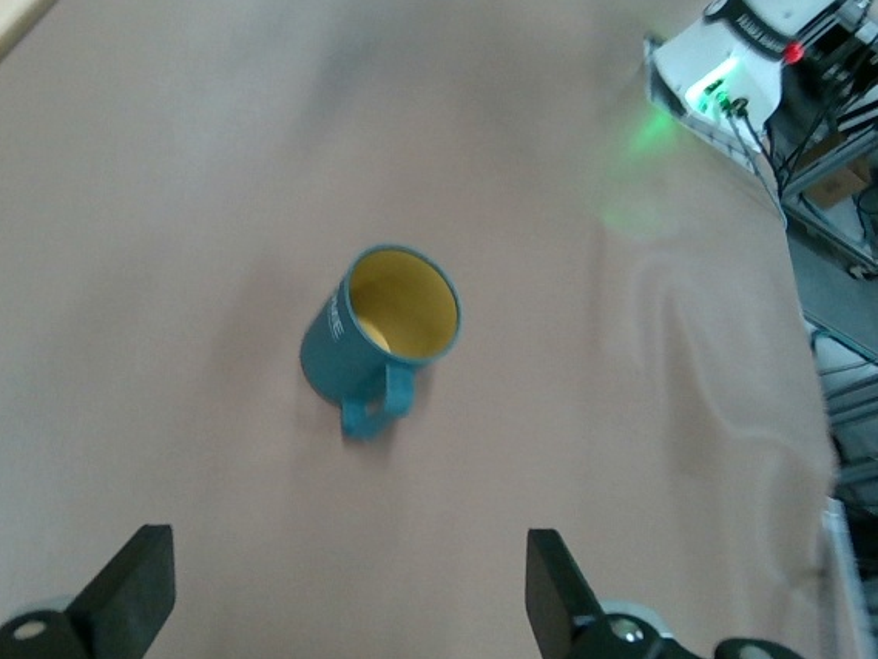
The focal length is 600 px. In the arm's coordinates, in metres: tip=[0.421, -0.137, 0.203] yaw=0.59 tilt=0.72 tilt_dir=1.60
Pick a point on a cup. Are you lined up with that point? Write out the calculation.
Cup: pixel (389, 321)
Going straight down, the gripper lands at: (215, 592)
Error right in the picture: about 0.100 m
Error up in the picture: about 0.181 m
Picture right, in the arm's axes = (cos(yaw), sin(yaw)) = (cos(0.59), sin(0.59)) = (0.831, 0.556)
Picture up, in the arm's axes = (-sin(yaw), cos(yaw)) = (-0.556, 0.831)
Move = error right * picture right + error up * picture up = 0.100 * (0.831, 0.556) + 0.181 * (-0.556, 0.831) = (-0.018, 0.206) m
Goal = tip + move = (0.421, -0.137) + (-0.018, 0.206) = (0.403, 0.069) m
Distance to move = sqrt((-0.018)^2 + 0.206^2) = 0.207 m
Lined up (within 0.02 m)? 0.207 >= 0.02, so no
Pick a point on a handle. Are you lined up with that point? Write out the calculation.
Handle: pixel (361, 423)
Going straight down, the gripper lands at: (215, 592)
Error right in the picture: about 0.080 m
Error up in the picture: about 0.103 m
Picture right, in the arm's axes = (cos(yaw), sin(yaw)) = (cos(0.59), sin(0.59)) = (0.831, 0.556)
Picture up, in the arm's axes = (-sin(yaw), cos(yaw)) = (-0.556, 0.831)
Move = error right * picture right + error up * picture up = 0.080 * (0.831, 0.556) + 0.103 * (-0.556, 0.831) = (0.009, 0.130) m
Goal = tip + move = (0.421, -0.137) + (0.009, 0.130) = (0.430, -0.007) m
Distance to move = sqrt(0.009^2 + 0.130^2) = 0.130 m
Lined up (within 0.02 m)? 0.130 >= 0.02, so no
